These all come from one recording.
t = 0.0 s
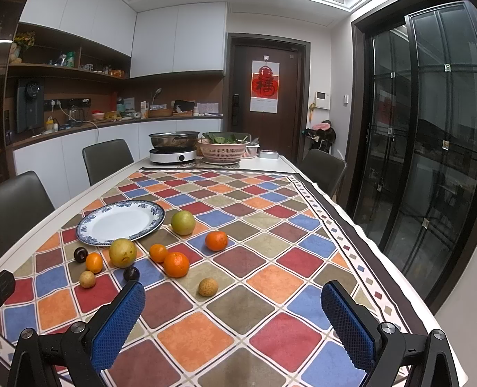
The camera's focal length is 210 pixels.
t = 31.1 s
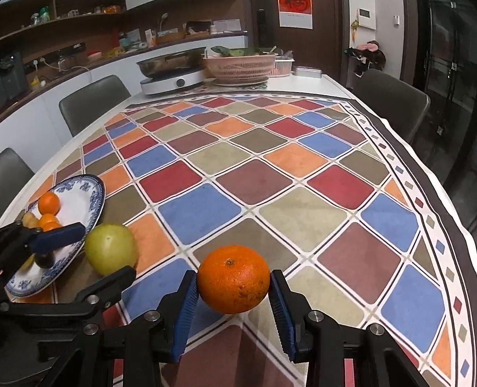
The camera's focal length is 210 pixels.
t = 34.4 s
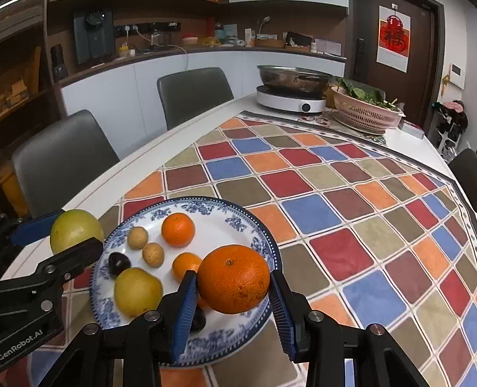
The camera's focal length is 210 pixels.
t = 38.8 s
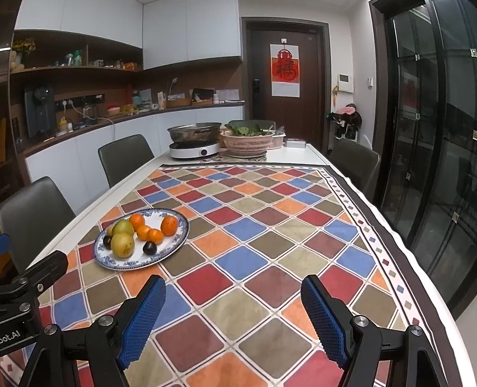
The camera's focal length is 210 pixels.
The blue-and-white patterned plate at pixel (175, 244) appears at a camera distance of 38.1 centimeters.
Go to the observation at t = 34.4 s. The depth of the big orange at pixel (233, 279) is 9.4 centimeters.
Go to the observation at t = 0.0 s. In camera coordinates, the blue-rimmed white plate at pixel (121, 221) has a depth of 44.5 centimeters.
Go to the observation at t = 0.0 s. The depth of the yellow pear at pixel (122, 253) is 28.5 centimeters.
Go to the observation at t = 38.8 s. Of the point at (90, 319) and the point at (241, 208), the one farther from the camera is the point at (241, 208).
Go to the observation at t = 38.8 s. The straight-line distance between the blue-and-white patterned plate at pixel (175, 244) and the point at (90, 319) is 21.0 centimeters.
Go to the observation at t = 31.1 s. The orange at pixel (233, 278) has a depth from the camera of 9.7 centimeters.
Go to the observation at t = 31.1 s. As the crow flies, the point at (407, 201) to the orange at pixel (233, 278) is 25.1 centimeters.
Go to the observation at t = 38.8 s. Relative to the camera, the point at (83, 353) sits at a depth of 4.9 centimeters.
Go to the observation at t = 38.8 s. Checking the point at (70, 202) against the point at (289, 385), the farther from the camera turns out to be the point at (70, 202).
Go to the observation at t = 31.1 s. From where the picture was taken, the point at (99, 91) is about 74.1 centimeters away.
